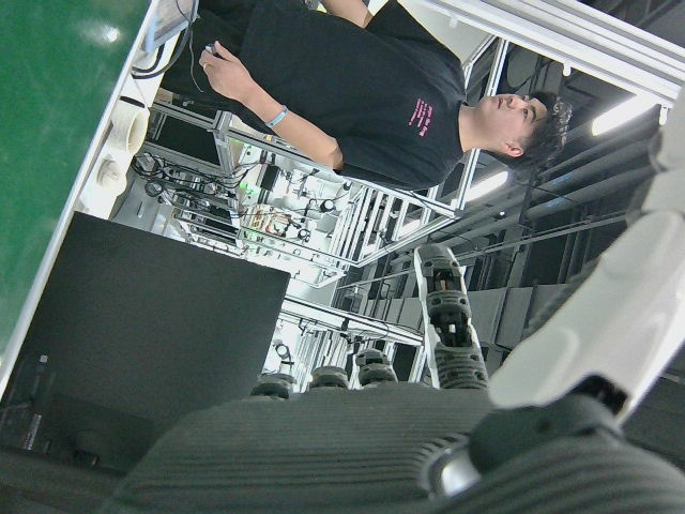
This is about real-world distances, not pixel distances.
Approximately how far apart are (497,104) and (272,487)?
4.258ft

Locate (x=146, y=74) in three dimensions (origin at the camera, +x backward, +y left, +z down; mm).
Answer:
(-1011, 403, -380)

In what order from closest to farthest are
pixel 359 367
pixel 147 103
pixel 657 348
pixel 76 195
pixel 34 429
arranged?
pixel 657 348 < pixel 359 367 < pixel 76 195 < pixel 34 429 < pixel 147 103

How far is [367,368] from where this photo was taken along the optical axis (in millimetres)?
213

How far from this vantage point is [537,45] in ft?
1.84

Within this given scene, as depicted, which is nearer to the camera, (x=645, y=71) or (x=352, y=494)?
(x=352, y=494)

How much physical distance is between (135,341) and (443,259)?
466 mm

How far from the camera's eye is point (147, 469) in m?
0.08

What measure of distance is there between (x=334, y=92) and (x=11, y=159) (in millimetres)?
1059

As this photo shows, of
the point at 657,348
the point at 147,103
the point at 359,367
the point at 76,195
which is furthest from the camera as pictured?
the point at 147,103

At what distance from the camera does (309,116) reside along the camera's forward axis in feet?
3.94

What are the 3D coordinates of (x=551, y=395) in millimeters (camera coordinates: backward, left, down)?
(-70, -29, 19)

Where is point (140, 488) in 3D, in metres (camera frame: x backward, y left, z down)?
(-0.076, 0.031, 0.035)

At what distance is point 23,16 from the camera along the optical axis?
174mm

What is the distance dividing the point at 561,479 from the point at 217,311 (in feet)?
1.81

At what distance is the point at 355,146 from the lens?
1207 mm

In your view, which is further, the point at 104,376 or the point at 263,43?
the point at 263,43

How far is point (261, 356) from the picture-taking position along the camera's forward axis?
0.58m

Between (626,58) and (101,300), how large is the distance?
66.1 centimetres

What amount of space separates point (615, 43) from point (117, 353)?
66.1 cm

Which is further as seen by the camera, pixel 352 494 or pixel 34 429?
pixel 34 429

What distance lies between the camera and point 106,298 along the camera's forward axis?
57.3cm

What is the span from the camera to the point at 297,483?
73 millimetres
